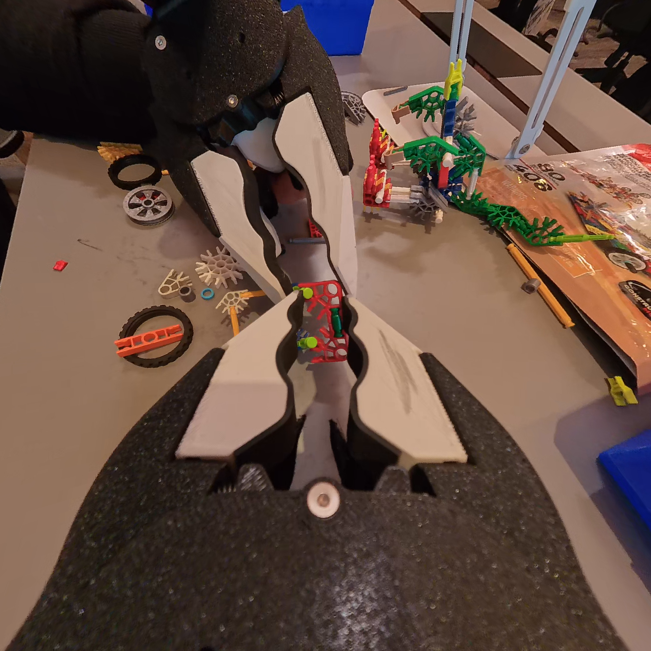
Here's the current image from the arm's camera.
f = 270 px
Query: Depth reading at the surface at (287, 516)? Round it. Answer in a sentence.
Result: From the look of it, the surface at (287, 516) is 2 inches from the camera.
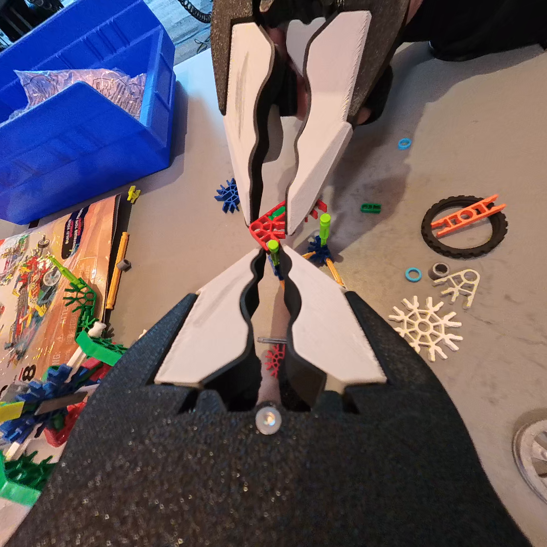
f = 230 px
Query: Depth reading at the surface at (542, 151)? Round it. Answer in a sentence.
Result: From the look of it, the surface at (542, 151) is 6 inches from the camera.
